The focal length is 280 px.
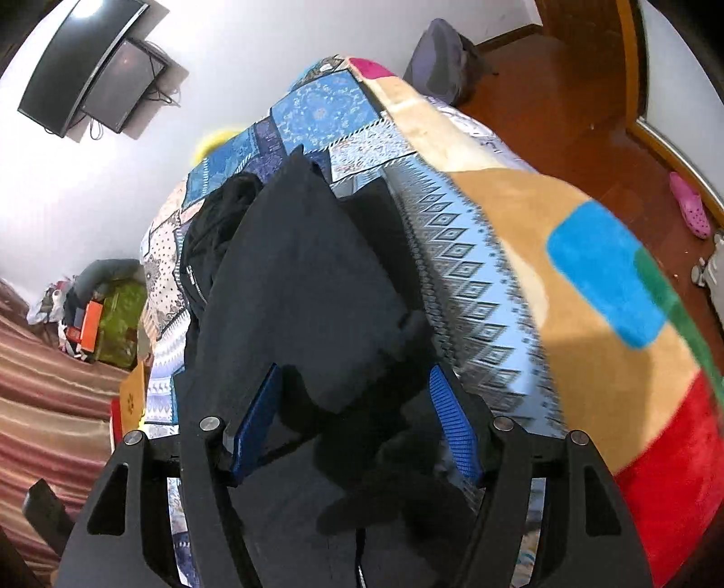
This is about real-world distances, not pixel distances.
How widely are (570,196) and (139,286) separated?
200.5cm

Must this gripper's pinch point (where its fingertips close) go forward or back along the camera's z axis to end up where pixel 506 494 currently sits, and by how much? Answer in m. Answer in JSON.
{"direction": "back", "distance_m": 0.083}

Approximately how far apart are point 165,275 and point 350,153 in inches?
18.59

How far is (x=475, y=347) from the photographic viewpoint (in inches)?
5.79

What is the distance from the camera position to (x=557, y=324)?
0.437 feet

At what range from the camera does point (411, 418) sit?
127 millimetres

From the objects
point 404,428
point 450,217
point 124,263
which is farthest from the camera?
point 124,263

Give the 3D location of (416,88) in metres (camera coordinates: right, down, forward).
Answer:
(0.279, -0.926, 0.946)

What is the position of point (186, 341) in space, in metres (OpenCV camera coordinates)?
(-0.270, 0.068, 0.393)

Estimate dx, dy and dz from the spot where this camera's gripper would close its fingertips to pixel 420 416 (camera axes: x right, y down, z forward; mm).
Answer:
(32, 22, -2)

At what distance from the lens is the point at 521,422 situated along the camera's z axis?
117 millimetres

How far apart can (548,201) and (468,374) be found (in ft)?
0.480

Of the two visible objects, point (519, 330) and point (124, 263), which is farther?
point (124, 263)

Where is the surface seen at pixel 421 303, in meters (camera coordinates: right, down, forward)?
(0.042, 0.002, 0.166)

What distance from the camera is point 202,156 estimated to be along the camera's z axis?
1103 mm

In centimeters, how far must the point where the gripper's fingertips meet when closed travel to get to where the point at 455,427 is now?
5.8

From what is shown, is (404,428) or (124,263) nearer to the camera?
(404,428)

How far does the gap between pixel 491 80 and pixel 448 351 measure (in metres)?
1.468

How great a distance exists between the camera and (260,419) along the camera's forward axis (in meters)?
0.085

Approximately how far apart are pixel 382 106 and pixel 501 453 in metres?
0.541

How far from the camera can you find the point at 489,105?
2.883 feet

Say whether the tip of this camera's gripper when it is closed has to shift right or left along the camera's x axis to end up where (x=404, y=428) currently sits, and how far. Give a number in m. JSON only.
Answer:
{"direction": "right", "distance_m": 0.024}

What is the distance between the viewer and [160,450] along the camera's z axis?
0.062m

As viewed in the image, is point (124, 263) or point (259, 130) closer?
point (259, 130)

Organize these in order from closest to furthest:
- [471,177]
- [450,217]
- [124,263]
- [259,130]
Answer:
[450,217]
[471,177]
[259,130]
[124,263]

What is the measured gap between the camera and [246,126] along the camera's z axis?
1.080m

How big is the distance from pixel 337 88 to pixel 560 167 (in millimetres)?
742
